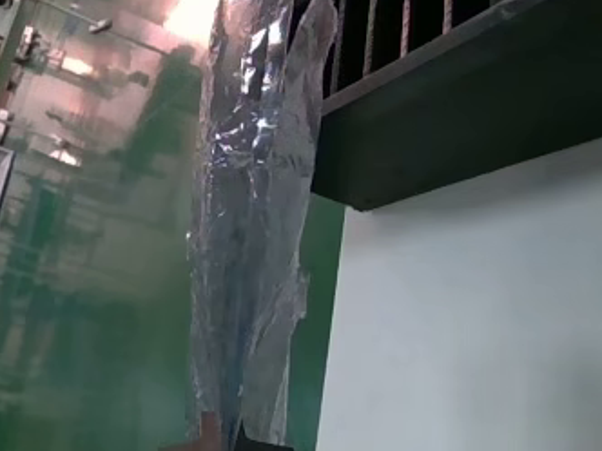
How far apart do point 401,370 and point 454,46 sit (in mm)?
277

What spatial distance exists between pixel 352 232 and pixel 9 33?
425.2cm

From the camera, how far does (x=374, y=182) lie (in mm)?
610

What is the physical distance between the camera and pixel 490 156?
547 mm

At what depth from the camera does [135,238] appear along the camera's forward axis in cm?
361.6

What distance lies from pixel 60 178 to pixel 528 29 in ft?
16.76

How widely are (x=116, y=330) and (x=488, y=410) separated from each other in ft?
10.27

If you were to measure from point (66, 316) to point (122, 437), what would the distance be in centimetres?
127.7

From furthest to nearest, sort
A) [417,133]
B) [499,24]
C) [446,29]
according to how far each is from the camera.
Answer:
[417,133], [446,29], [499,24]

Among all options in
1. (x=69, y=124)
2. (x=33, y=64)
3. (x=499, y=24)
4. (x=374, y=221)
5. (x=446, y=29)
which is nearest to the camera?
(x=499, y=24)

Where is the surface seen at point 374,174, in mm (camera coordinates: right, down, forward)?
(59, -42, 598)

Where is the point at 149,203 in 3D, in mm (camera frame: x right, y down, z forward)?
(-773, -111, 3579)

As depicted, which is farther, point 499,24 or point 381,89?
point 381,89

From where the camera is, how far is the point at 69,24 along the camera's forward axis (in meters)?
6.26

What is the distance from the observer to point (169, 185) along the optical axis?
11.234ft

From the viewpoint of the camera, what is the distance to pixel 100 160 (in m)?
4.46

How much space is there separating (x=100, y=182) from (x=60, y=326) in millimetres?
919

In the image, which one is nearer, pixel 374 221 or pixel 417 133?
pixel 417 133

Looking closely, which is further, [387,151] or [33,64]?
[33,64]

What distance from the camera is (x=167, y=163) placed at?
11.542 ft

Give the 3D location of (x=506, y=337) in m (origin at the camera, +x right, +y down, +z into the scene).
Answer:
(0.139, 0.076, 0.521)

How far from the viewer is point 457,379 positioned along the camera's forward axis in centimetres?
54.3

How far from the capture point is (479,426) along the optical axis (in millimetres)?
518
